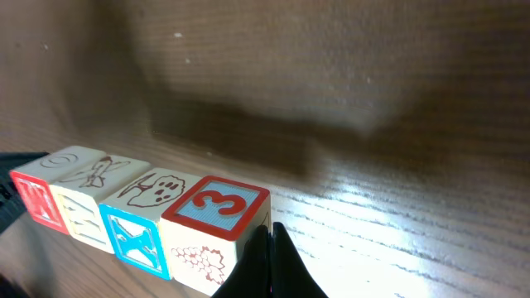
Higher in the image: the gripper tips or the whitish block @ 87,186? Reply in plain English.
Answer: In the image, the whitish block @ 87,186 appears higher than the gripper tips.
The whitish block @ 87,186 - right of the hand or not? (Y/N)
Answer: N
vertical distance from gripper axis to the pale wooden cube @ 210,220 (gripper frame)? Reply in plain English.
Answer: Go 1.1 centimetres up.
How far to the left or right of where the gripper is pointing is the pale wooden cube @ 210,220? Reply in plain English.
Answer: 1.7 centimetres left.
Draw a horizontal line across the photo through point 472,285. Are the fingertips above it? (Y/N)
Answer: Y.
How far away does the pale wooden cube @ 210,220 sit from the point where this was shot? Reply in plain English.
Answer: Estimated at 9.1 centimetres.
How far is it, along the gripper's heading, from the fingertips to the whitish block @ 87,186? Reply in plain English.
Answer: The whitish block @ 87,186 is 2.4 centimetres ahead.
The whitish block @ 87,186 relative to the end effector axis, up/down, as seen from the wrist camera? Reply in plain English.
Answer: Roughly 0.9 centimetres up.
